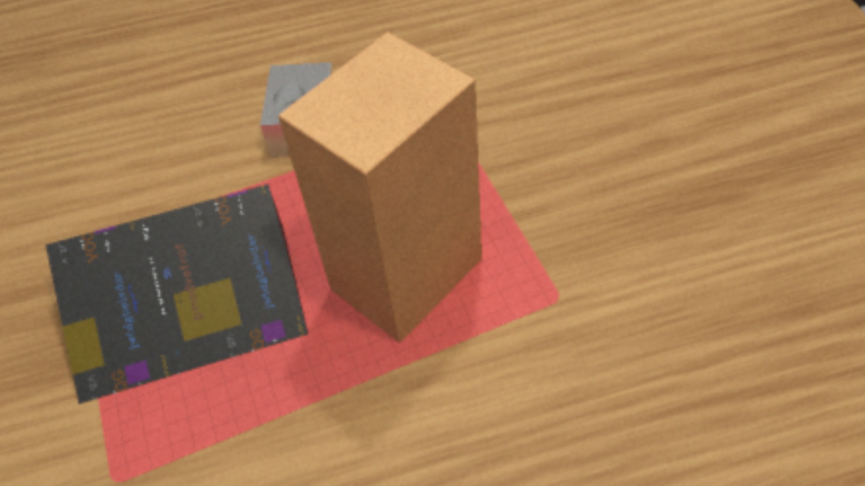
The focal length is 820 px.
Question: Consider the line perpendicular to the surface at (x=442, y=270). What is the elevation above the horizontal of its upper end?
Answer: 0°

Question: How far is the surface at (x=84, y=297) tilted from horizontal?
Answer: 29°

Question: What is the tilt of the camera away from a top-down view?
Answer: 36°

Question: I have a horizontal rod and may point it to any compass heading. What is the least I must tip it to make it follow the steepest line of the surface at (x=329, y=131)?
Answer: 1°

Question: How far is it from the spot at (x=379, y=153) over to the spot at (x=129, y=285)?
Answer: 246mm

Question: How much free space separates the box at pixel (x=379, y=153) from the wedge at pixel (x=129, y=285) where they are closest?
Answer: 22mm

